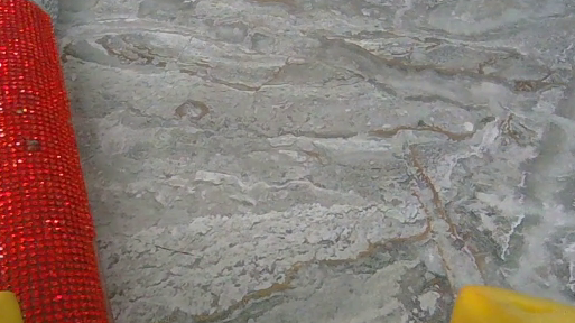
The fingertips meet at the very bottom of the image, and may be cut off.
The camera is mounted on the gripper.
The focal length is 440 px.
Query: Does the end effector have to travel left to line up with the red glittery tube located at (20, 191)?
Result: Yes
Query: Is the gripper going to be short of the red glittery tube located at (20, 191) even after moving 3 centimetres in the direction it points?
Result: Yes
